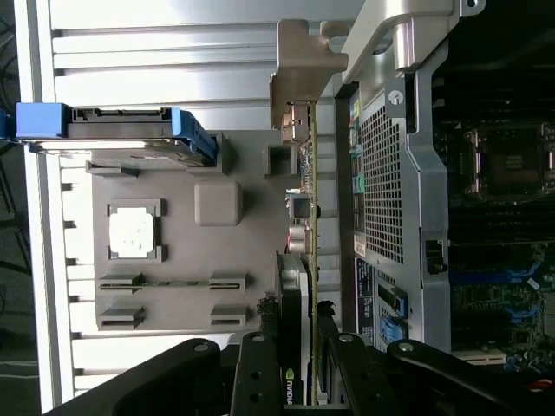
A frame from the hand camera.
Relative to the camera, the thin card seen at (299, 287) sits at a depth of 136 millimeters.
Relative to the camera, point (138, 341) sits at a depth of 364 millimeters.
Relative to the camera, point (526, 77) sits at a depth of 340 millimeters.
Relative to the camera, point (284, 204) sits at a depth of 355 millimeters.
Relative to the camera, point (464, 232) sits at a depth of 342 millimeters.
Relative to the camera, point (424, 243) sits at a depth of 195 millimeters.
